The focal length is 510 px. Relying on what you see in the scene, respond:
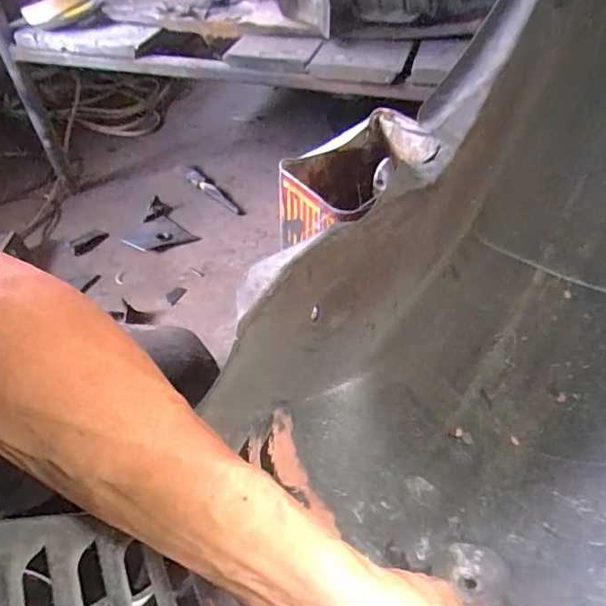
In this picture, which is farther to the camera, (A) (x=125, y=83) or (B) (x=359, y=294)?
(A) (x=125, y=83)

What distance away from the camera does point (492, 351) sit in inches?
24.59

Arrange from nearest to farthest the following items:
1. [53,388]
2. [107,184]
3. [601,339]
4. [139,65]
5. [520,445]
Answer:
1. [53,388]
2. [520,445]
3. [601,339]
4. [139,65]
5. [107,184]

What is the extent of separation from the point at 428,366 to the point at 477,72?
321 mm

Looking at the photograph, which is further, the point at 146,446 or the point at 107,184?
the point at 107,184

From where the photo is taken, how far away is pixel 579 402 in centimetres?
56.2

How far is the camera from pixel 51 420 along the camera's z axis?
0.748ft

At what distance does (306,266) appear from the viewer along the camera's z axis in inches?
15.31

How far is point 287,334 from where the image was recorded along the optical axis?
1.378 feet

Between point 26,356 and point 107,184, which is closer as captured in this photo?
point 26,356

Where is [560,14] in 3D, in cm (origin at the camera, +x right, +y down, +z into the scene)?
(26.5, -29.7, 52.0)

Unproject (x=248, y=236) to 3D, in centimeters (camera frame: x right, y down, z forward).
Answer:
(-8.4, -10.3, 79.1)

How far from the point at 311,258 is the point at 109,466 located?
210 mm

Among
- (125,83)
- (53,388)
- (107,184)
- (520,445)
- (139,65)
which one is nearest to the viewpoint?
(53,388)

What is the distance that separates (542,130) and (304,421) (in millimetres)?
454

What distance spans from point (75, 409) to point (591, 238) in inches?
25.63

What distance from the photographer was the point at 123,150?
0.980 metres

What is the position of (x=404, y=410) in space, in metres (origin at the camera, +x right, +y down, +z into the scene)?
(0.113, 0.119, 0.572)

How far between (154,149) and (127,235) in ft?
0.899

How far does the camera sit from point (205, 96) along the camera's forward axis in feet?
3.539

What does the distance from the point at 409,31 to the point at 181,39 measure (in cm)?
29.8

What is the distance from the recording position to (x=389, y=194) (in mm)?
436

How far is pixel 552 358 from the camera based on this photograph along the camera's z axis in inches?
23.88
